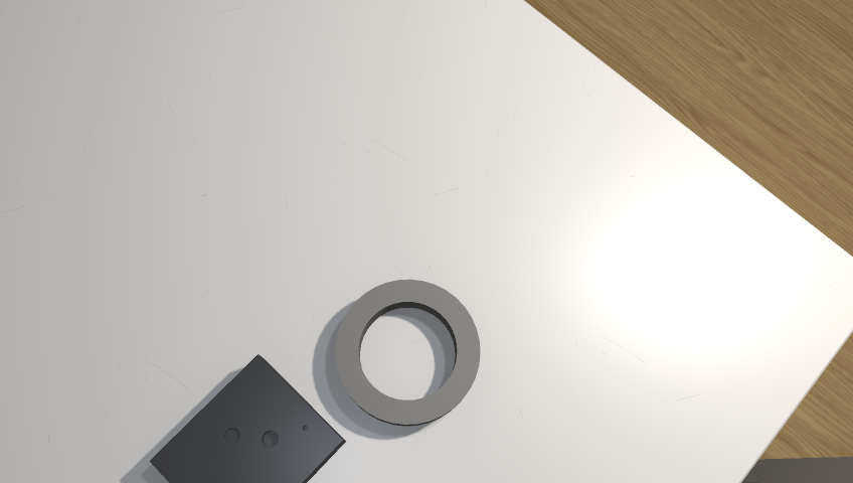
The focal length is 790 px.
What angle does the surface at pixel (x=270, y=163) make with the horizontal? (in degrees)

0

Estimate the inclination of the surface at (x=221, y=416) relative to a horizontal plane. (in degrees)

0

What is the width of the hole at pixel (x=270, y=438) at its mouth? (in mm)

12

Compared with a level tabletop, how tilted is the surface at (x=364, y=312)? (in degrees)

0

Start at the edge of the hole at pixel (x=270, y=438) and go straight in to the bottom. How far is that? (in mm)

6

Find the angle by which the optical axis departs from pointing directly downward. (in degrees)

16

